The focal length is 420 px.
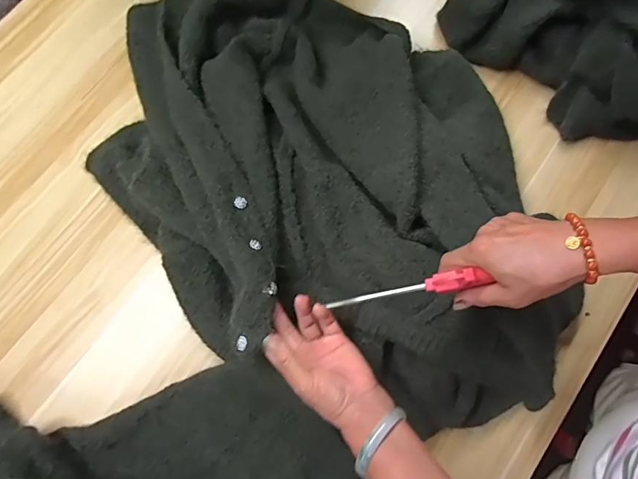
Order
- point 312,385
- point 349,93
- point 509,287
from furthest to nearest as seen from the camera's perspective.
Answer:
point 349,93 → point 312,385 → point 509,287

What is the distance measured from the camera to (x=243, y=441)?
53.8 centimetres

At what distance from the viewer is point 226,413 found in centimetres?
54.8

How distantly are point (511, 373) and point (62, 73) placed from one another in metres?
0.76

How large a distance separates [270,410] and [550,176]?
489 millimetres

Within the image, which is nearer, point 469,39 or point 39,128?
point 469,39

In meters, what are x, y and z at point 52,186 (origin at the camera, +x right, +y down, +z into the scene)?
(-0.371, -0.077, 0.630)

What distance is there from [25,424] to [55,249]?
220 mm

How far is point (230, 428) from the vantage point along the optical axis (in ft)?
1.78

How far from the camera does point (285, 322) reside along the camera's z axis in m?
0.49

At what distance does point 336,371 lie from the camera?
0.45 m

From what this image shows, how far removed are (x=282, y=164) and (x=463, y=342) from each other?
12.15 inches

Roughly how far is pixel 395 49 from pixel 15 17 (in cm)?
59.3

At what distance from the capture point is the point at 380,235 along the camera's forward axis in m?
0.50

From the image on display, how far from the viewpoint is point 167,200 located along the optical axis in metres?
0.55

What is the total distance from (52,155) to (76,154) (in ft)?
0.11

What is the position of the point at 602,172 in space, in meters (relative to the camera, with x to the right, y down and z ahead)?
(0.411, -0.097, 0.574)

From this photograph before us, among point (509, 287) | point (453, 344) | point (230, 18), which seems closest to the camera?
point (509, 287)

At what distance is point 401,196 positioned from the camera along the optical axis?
0.49 meters

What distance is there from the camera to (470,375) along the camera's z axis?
1.549ft

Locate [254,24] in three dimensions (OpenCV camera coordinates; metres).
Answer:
(-0.091, -0.313, 0.611)

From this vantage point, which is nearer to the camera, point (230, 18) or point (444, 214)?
point (444, 214)
